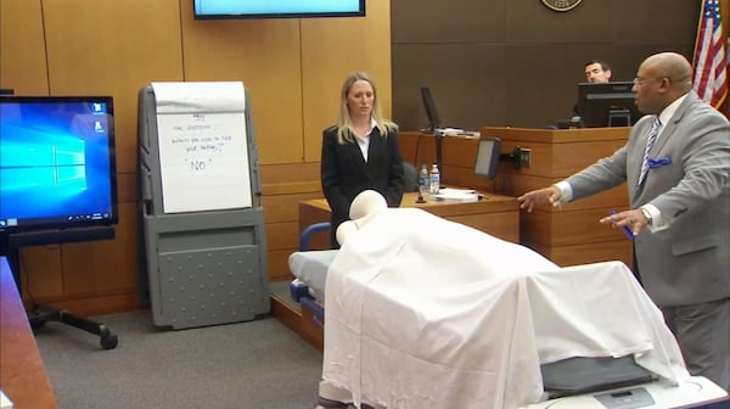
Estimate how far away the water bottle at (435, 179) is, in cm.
489.5
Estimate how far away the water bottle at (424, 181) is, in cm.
506.6
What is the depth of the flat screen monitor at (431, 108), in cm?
626.2
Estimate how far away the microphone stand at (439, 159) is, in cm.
544.9
